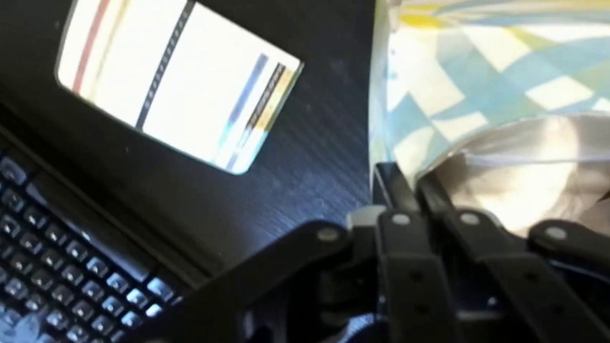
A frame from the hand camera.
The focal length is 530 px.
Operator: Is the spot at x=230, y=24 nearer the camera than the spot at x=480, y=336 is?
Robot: no
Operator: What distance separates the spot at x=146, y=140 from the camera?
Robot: about 38.9 cm
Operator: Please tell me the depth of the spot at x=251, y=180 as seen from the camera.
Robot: about 39.5 cm
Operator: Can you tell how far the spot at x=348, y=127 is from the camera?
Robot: about 36.9 cm
